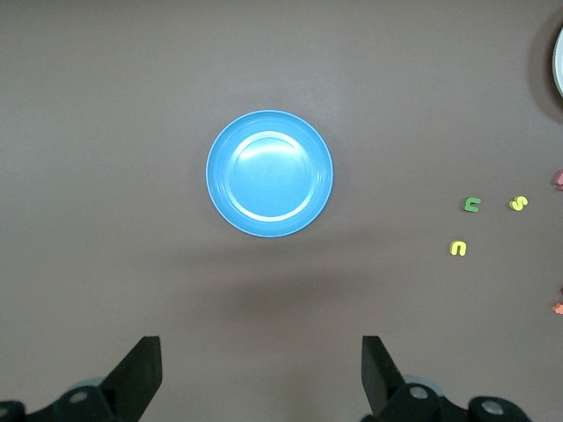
Along the hand's up/down axis, how far is the blue plate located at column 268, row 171 from the gripper's pointing line? A rough figure will do.

I'd say 97 millimeters up.

What's the approach-axis offset to the blue plate from the fingertips? A rough figure will do.

It's 392 millimeters.

